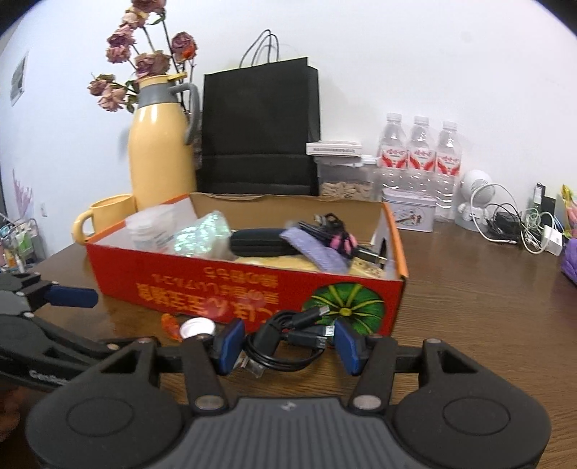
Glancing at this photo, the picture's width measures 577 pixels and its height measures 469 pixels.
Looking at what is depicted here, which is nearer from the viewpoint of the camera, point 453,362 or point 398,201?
point 453,362

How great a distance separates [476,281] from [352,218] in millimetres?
199

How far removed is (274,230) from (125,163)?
82.1 cm

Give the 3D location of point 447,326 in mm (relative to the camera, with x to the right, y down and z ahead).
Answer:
(152, 64, 220)

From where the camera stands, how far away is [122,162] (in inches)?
29.81

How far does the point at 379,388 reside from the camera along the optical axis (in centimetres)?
6.2

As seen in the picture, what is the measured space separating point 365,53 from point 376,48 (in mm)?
28

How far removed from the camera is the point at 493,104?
1.315 ft

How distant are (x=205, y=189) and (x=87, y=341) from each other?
0.521 metres

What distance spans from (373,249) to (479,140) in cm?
41.7

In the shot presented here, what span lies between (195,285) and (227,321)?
0.135ft

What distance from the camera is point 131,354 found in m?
0.076

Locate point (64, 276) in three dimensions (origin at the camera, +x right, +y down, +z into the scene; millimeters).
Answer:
(-357, 25, 312)

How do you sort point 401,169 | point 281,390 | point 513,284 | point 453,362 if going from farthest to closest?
point 401,169, point 513,284, point 281,390, point 453,362

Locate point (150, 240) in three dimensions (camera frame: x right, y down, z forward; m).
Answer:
(-0.154, -0.022, 0.269)

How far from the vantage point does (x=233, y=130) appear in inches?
20.18

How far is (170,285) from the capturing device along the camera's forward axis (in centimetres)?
21.9

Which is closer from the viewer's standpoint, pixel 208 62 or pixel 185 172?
pixel 185 172

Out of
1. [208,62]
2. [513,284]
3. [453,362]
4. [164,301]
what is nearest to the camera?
[453,362]

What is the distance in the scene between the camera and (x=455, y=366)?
0.072 m

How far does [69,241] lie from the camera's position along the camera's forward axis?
41.71 inches

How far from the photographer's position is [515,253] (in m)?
0.373
